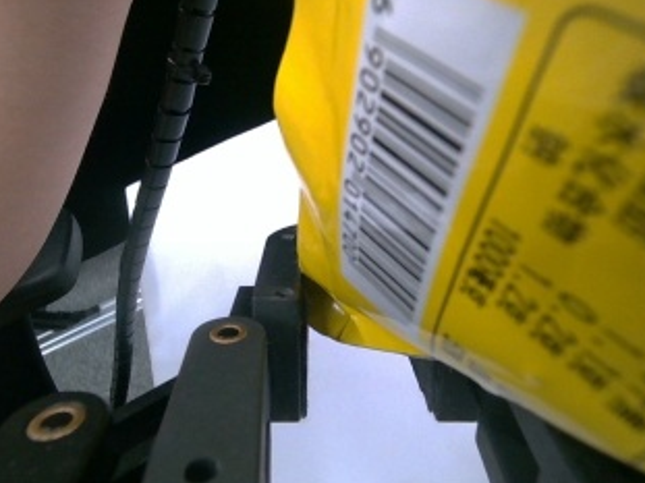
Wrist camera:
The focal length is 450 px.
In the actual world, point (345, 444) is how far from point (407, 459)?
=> 2.9 cm
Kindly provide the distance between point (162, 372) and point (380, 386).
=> 12.7 cm
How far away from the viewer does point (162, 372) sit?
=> 25.9 cm
